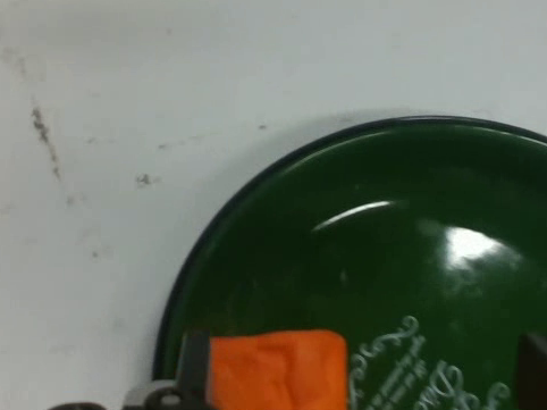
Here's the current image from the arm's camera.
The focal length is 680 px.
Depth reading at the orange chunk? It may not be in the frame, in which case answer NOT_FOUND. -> approx. 9.1 inches
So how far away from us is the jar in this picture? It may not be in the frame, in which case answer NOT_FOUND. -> NOT_FOUND
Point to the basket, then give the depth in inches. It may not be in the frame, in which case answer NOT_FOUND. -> NOT_FOUND
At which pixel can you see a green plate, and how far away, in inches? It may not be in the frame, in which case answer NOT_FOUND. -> (360, 262), 11.8 inches
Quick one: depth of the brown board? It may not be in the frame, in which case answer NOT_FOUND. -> NOT_FOUND
